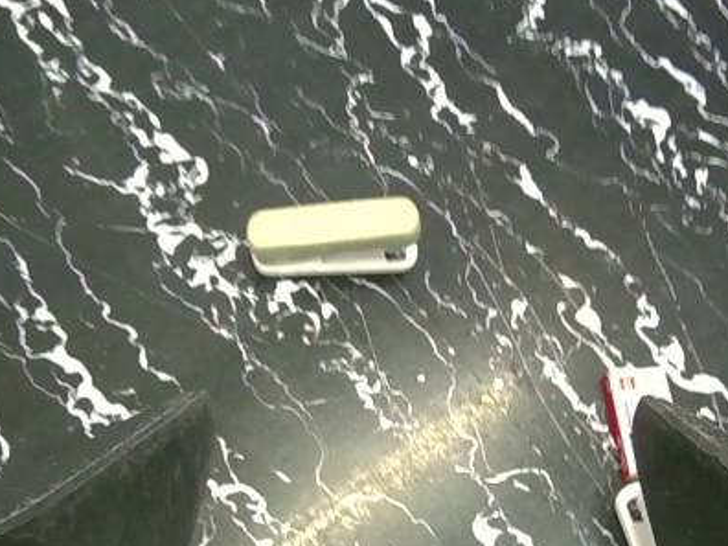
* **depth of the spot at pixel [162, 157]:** 510mm
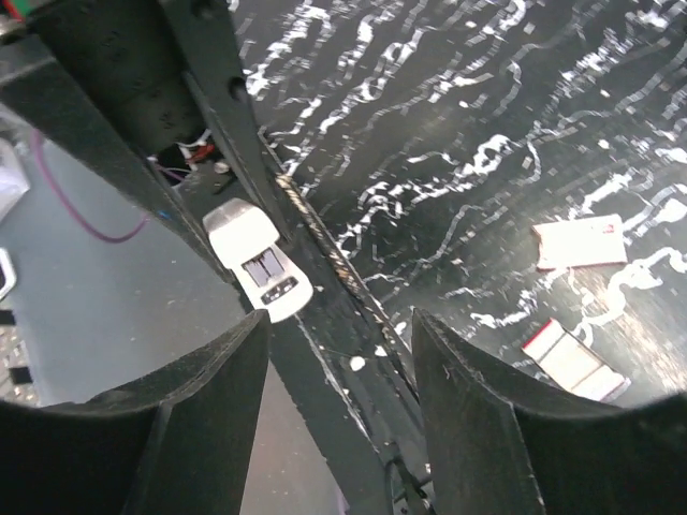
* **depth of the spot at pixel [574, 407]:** 66mm
